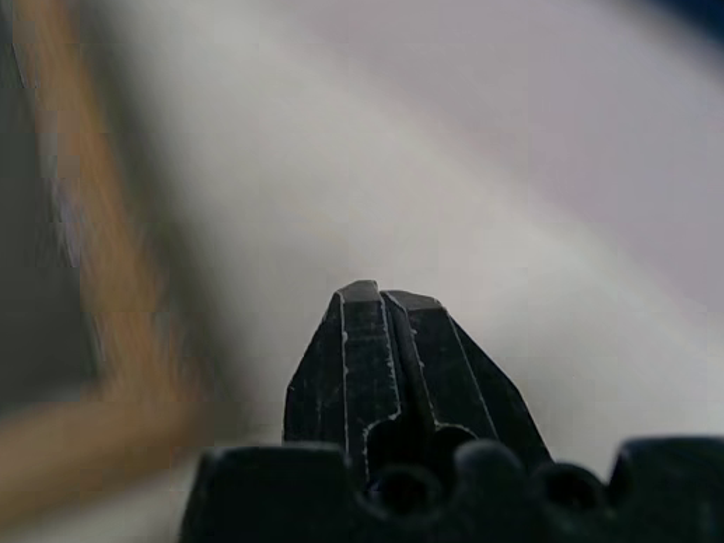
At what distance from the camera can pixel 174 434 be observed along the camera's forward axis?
8.7cm

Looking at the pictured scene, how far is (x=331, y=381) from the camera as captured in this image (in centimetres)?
7.4

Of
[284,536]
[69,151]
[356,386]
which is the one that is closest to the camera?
[284,536]

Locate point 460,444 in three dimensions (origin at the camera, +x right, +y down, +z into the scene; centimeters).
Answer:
(1.1, 2.0, 6.4)

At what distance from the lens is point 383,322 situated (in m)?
0.091

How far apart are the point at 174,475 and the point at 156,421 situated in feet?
0.038

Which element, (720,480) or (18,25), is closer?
(720,480)

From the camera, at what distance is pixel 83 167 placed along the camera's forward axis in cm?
10.8

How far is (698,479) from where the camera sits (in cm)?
5.7

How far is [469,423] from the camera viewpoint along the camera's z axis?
6.5cm

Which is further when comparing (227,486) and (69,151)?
(69,151)

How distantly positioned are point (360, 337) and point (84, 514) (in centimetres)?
5.3

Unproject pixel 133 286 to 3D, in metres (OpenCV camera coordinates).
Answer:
(-0.041, 0.003, 0.097)

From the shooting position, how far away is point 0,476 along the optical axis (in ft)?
0.255

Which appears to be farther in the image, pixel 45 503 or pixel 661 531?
pixel 45 503

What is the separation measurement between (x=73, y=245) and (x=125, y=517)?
50mm

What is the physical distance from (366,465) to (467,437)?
12 millimetres

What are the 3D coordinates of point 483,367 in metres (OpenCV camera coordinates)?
(0.017, 0.014, 0.078)

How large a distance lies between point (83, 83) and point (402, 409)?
10.3 cm

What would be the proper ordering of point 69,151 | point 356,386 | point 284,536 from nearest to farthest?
point 284,536
point 356,386
point 69,151

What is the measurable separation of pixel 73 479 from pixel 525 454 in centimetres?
6.8

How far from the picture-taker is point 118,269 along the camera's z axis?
99 mm

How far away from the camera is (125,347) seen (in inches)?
3.60
